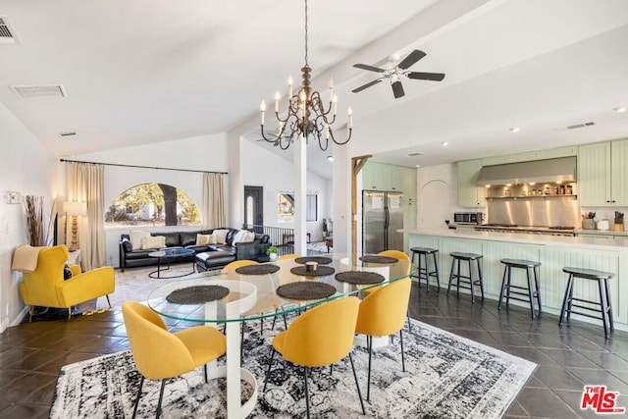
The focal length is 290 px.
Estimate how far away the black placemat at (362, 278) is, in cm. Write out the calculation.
Endpoints: (334, 277), (384, 277)
Real size ~ 40.2 cm
Size in the image = 384 - 334 = 50 px
Depth = focal length * real size / size in the image = 290 * 40.2 / 50 = 233.2 cm
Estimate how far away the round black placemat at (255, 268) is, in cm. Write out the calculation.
Endpoints: (235, 270), (279, 267)
Real size ~ 40.6 cm
Size in the image = sqrt((279 - 235)**2 + (270 - 267)**2) = 44 px
Depth = focal length * real size / size in the image = 290 * 40.6 / 44 = 267.6 cm
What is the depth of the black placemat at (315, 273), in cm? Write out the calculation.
Endpoints: (290, 271), (335, 271)
Real size ~ 39.3 cm
Size in the image = 335 - 290 = 45 px
Depth = focal length * real size / size in the image = 290 * 39.3 / 45 = 253.3 cm
